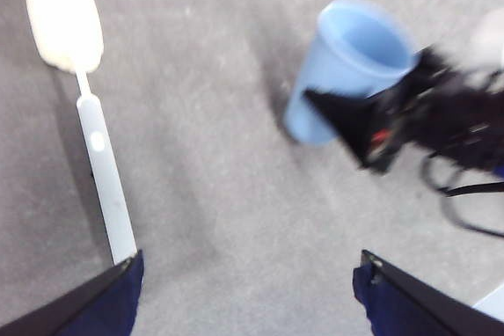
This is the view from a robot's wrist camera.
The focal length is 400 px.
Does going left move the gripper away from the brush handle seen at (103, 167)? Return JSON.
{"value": false}
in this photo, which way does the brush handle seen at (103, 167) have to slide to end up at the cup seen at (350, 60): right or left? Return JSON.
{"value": "right"}
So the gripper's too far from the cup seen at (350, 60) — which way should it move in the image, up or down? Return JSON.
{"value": "up"}
